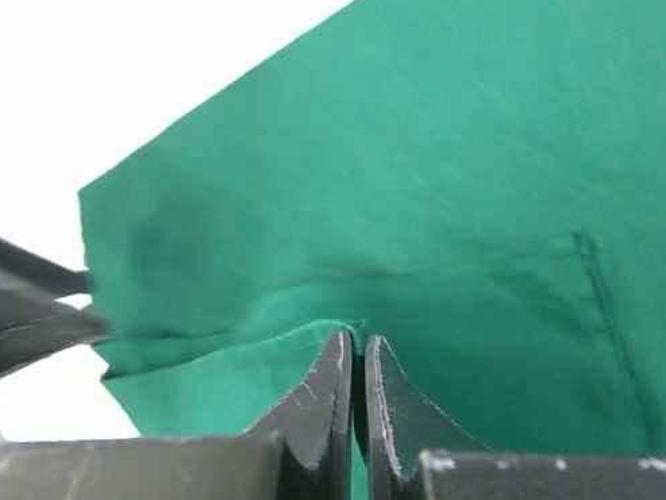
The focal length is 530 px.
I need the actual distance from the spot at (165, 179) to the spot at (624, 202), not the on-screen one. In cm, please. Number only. 32.6
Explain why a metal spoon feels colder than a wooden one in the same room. Metal conducts heat away from your hand faster than wood does.
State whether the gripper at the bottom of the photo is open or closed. The gripper is closed, with its tips together.
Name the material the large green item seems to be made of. Soft woven or knitted fabric
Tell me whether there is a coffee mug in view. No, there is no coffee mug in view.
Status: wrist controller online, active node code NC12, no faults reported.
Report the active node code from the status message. NC12
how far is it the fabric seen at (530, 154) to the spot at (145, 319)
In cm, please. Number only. 32.5
